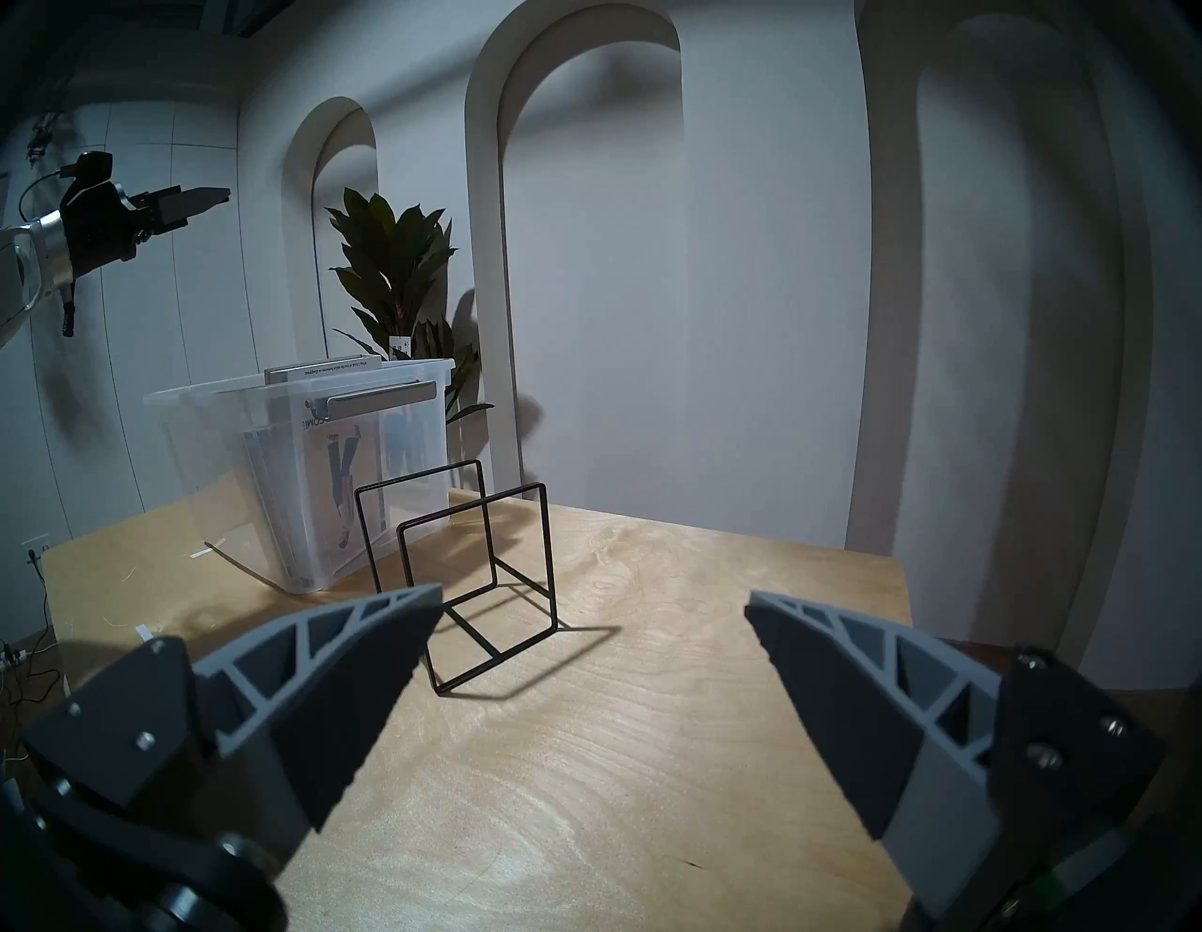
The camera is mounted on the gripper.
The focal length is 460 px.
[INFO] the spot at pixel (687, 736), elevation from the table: 0.0 cm
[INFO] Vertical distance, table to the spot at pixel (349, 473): 12.5 cm
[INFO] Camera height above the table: 25.6 cm
